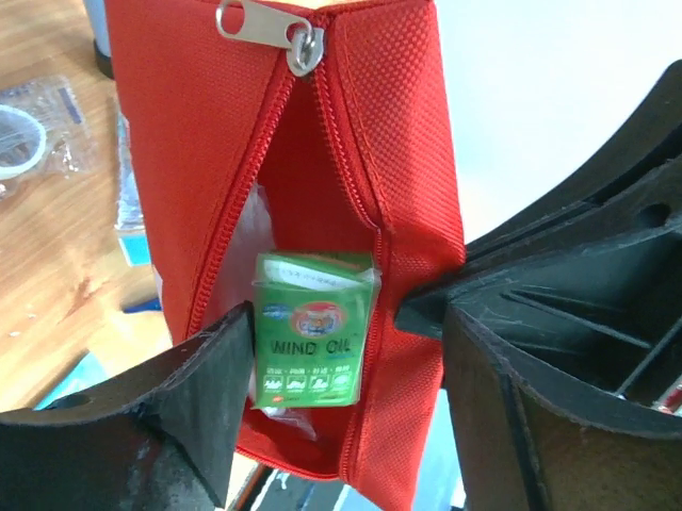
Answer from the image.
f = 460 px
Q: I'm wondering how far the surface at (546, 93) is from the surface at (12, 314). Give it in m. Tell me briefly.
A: About 0.594 m apart.
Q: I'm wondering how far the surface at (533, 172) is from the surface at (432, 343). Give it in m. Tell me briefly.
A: About 0.552 m apart.
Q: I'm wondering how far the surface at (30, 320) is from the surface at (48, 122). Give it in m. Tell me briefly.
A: About 0.098 m apart.
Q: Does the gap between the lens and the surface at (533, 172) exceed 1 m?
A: no
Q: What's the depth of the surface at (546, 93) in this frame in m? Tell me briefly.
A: Estimated at 0.574 m.
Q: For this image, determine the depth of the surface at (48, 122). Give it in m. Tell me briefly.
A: I'd estimate 0.225 m.
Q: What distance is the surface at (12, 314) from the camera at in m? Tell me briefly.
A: Approximately 0.223 m.
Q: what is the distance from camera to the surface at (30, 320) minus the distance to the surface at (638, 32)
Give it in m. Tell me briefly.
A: That's about -0.267 m.
